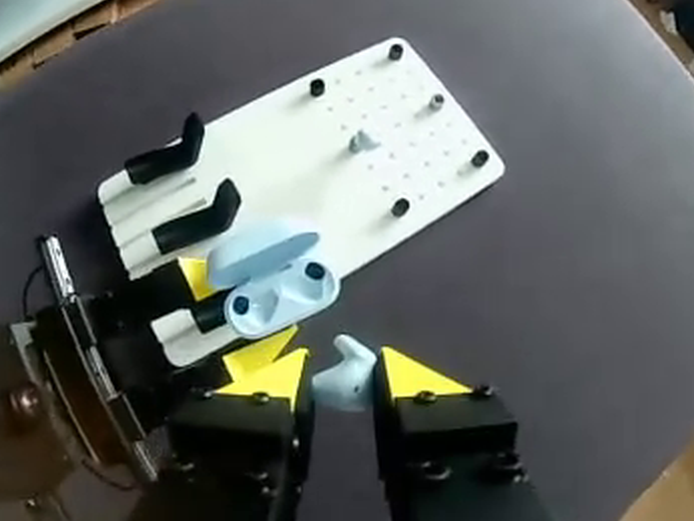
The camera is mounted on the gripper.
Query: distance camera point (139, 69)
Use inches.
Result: 13.0 inches
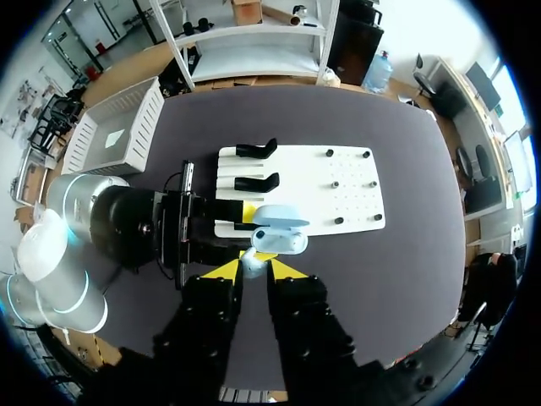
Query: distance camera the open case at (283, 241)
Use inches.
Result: 5.8 inches
